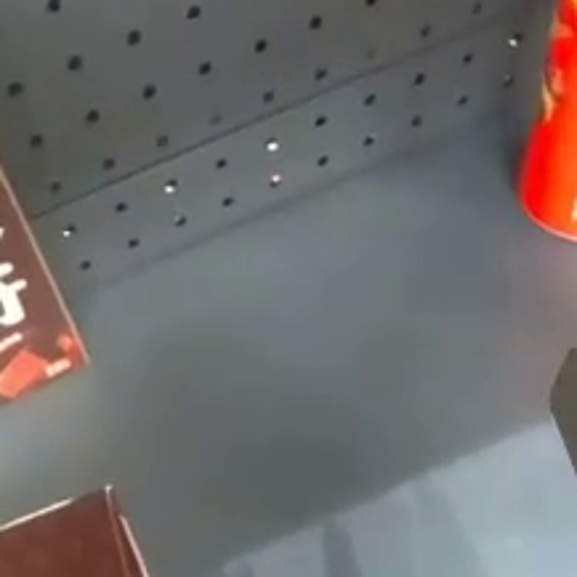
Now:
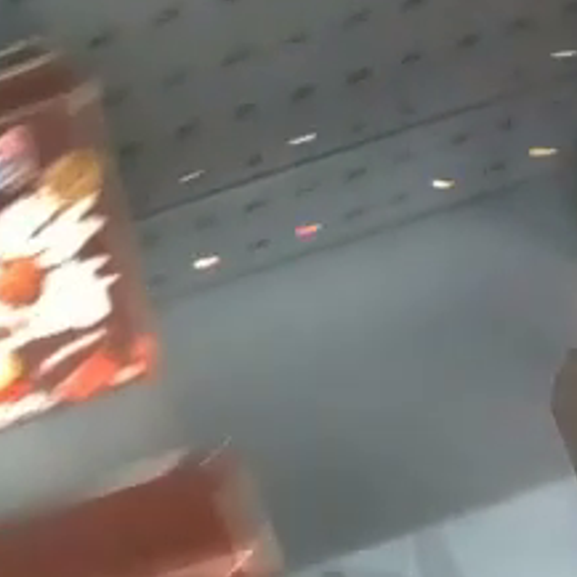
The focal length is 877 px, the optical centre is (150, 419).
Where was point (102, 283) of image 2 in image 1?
[12, 288]
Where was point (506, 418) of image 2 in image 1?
[434, 385]
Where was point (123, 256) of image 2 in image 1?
[28, 262]
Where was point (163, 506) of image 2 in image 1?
[54, 554]
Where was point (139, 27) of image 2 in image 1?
[27, 19]
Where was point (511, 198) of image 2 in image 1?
[433, 152]
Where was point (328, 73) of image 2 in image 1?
[231, 45]
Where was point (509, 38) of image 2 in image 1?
out of view
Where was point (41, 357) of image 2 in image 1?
out of view
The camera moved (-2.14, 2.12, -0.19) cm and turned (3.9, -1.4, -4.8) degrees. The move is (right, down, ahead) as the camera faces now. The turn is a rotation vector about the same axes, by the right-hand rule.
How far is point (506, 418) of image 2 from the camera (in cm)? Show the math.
In image 1: (434, 385)
Lens distortion: small
Without the rotation = (434, 385) rotated by (-3.9, 1.4, 4.8) degrees = (457, 470)
Disparity in y = 470 − 418 = 52 px
Pixels from centre = 470 − 419 = 51 px
Depth = (focal length × move down − pixels from centre × move ahead) ÷ disparity = (877 × 2.12 − 51 × (-0.19)) ÷ 52 = (1859.24 − (-9.69)) ÷ 52 = 1868.93 ÷ 52 = 35.9 cm
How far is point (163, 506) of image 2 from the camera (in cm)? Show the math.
In image 1: (54, 554)
Lens distortion: small
Without the rotation = (54, 554) rotated by (-3.9, 1.4, 4.8) degrees = (61, 608)
Disparity in x = 61 − 163 = -102 px
Pixels from centre = 61 − 150 = -89 px
Depth = (focal length × move right − pixels from centre × move ahead) ÷ disparity = (877 × (-2.14) − (-89) × (-0.19)) ÷ (-102) = (-1876.78 − 16.91) ÷ (-102) = -1893.69 ÷ (-102) = 18.6 cm
